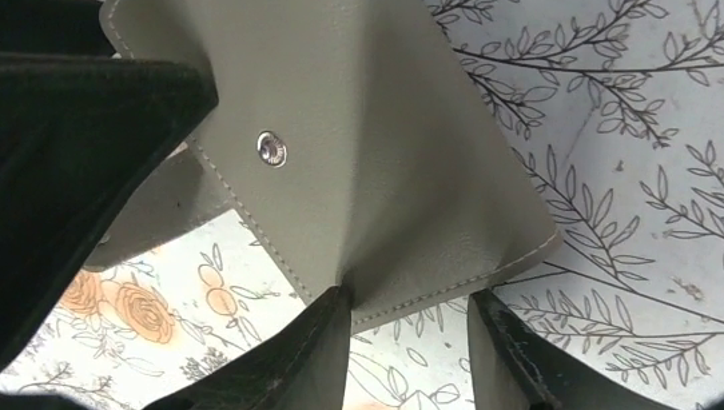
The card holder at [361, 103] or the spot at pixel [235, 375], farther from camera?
the card holder at [361, 103]
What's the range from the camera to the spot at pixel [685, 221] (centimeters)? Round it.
approx. 12 centimeters
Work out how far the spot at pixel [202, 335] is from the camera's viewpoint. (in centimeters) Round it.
approx. 21 centimeters
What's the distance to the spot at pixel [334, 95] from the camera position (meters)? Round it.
approx. 0.13 meters
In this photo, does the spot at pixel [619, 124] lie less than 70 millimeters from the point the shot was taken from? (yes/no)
no
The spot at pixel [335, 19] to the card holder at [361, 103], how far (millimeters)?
approx. 18 millimeters
